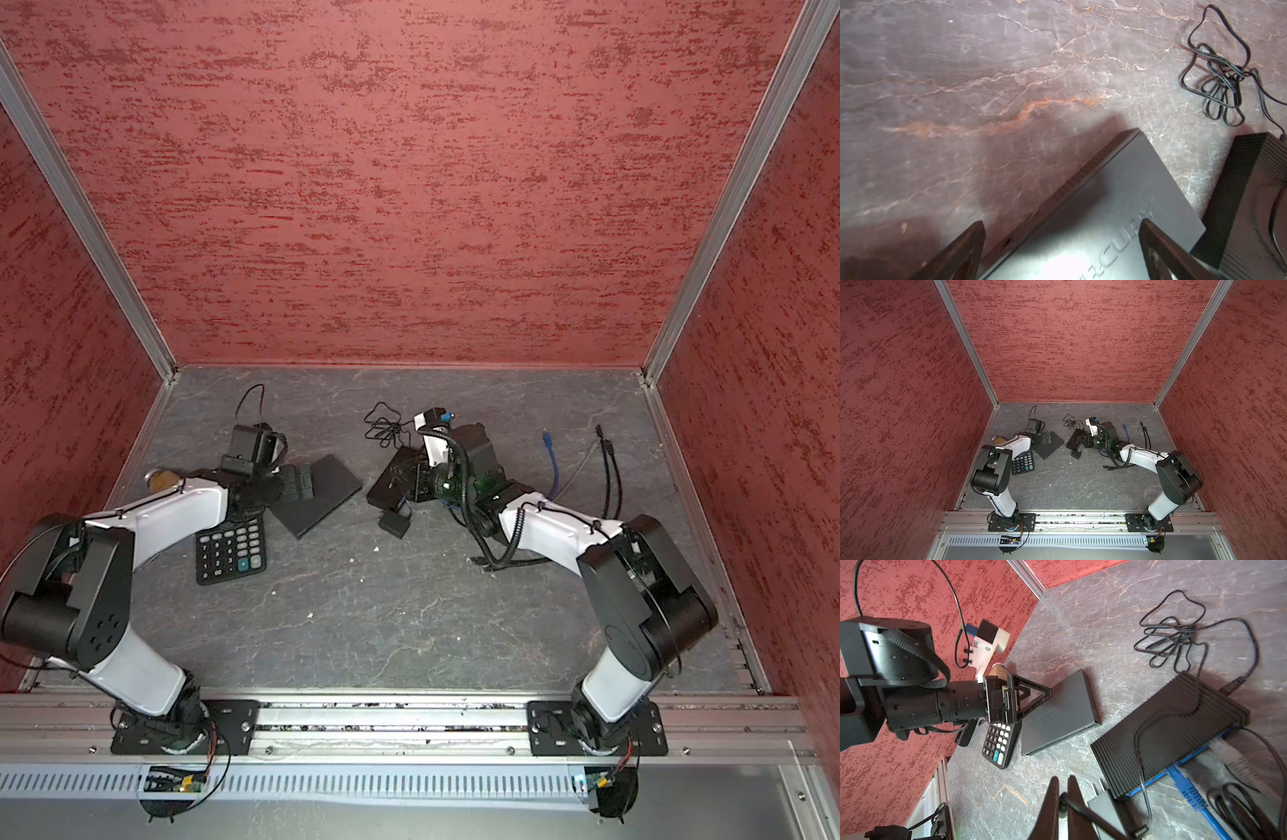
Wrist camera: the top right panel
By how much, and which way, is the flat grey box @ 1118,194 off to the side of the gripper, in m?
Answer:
Roughly 0.045m to the right for the flat grey box @ 1118,194.
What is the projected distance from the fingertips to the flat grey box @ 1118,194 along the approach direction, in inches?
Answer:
Still 1.2in.
